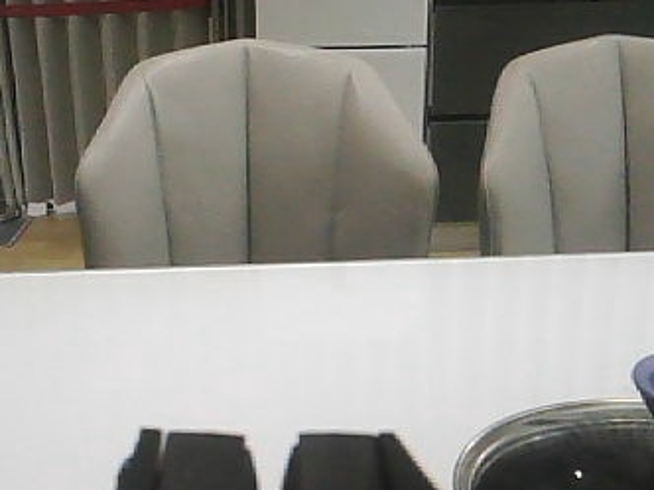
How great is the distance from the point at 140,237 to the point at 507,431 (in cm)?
95.8

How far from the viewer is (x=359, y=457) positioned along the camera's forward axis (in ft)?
0.353

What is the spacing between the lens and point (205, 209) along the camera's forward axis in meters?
1.361

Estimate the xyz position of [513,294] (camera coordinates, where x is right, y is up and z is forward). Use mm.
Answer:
(156, -42, 824)

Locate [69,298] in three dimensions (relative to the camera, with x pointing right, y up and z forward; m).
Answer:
(-0.218, -0.045, 0.806)

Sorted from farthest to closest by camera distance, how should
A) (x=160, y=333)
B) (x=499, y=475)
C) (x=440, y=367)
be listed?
(x=160, y=333)
(x=440, y=367)
(x=499, y=475)

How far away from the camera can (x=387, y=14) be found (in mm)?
3178

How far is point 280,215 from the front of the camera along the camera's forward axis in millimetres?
1378

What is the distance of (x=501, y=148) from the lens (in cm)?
129.5

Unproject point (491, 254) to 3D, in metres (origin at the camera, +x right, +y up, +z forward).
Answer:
(0.215, -0.013, 1.280)

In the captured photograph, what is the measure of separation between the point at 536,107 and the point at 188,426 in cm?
90.5

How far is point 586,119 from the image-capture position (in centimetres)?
138.2

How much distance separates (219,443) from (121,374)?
57.4 cm

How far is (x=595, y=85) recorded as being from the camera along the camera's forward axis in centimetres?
139.3

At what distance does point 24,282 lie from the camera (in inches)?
33.21

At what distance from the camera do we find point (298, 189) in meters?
1.369

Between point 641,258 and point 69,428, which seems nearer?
point 69,428

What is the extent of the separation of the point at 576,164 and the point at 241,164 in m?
0.468

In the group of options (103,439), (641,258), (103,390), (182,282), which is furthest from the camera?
(641,258)

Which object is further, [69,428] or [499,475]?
[69,428]

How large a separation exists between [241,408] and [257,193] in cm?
79.3

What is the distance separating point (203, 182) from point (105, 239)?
0.577 feet

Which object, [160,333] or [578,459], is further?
[160,333]
